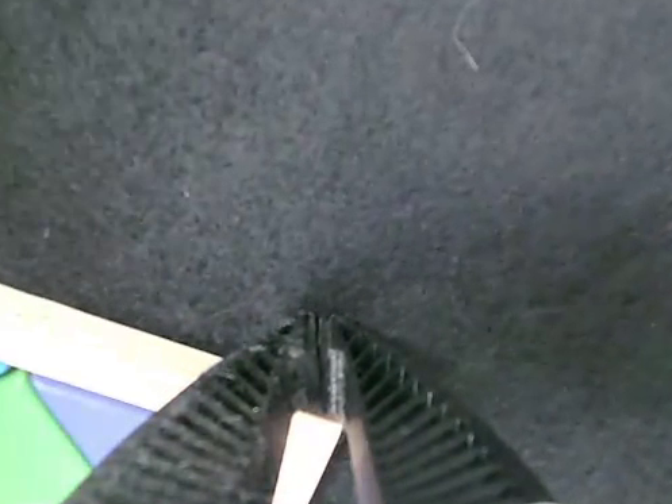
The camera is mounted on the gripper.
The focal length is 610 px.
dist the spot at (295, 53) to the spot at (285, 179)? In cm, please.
2.1 centimeters.
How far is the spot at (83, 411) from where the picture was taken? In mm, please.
122 millimeters.
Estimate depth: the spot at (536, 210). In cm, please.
10.5 centimeters.
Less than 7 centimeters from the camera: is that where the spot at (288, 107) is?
No.
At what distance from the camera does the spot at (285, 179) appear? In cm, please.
10.4 centimeters.
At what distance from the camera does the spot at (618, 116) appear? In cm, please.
9.8 centimeters.
